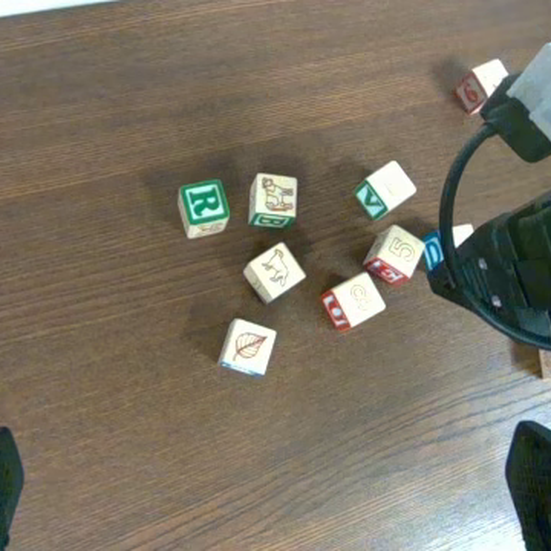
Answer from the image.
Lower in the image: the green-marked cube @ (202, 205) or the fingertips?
The fingertips.
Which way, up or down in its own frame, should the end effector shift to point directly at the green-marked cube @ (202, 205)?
Down.
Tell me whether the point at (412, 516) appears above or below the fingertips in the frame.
Below.
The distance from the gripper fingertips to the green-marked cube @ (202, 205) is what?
269 mm.
